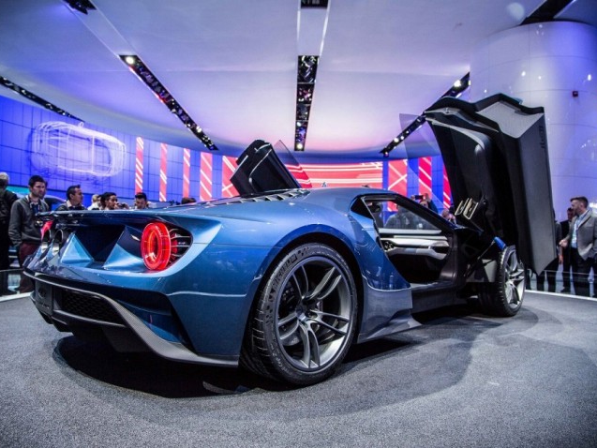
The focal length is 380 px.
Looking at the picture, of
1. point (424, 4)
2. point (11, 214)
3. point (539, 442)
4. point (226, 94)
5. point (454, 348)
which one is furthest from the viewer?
point (226, 94)

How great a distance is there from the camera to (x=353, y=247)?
2215 mm

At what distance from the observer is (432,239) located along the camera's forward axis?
3.60m

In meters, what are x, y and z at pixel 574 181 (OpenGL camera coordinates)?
(4.55, 0.70, -6.47)

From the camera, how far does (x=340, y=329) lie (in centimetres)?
213

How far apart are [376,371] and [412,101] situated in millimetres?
10415

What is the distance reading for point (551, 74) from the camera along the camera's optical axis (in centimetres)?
639

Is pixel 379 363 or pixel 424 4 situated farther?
pixel 424 4

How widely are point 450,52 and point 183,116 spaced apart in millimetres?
8419

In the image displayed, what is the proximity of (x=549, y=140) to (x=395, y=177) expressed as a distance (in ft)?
37.8

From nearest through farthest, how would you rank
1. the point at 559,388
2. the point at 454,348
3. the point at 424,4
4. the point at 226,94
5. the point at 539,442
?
the point at 539,442 < the point at 559,388 < the point at 454,348 < the point at 424,4 < the point at 226,94

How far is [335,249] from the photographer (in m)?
2.19

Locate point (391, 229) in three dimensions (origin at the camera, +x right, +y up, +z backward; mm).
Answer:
(979, -55, -4090)

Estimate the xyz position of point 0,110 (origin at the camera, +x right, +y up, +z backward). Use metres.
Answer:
(-7.78, 2.97, -9.74)

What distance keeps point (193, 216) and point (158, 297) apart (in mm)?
373

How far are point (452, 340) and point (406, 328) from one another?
0.66 meters

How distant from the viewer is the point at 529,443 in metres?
1.46

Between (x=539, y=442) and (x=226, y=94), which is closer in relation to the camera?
(x=539, y=442)

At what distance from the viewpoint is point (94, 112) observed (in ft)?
40.6

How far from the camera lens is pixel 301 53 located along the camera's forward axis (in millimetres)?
8132

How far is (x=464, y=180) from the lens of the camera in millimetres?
3396

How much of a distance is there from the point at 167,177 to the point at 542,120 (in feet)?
47.9

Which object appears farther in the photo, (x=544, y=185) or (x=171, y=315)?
(x=544, y=185)
